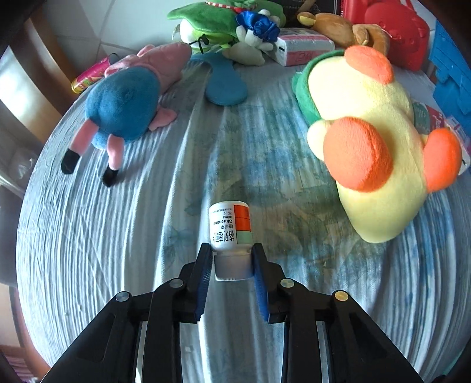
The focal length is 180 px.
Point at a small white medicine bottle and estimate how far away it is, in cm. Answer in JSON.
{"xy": [230, 233], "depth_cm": 10.6}
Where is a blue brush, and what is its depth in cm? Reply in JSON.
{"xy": [224, 82], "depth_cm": 20.4}
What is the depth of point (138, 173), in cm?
17.8
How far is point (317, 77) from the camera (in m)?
0.11
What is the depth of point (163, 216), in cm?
15.1
